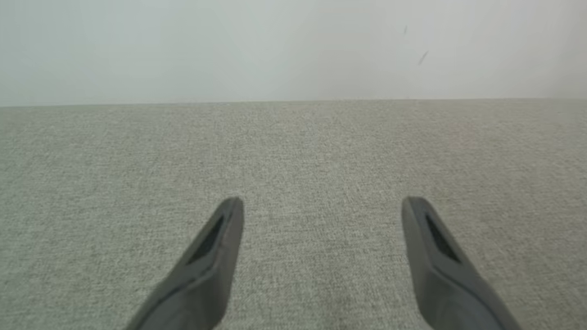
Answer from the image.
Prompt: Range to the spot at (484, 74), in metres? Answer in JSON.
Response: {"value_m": 0.52}

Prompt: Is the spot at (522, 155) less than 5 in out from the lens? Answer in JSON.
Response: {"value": false}

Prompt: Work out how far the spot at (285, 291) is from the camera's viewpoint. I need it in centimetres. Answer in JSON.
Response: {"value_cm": 15}

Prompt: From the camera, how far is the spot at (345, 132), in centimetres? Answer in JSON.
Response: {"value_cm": 27}

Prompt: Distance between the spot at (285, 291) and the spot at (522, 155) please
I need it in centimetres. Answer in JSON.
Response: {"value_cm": 19}

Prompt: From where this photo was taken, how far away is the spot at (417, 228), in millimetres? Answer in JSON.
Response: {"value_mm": 87}

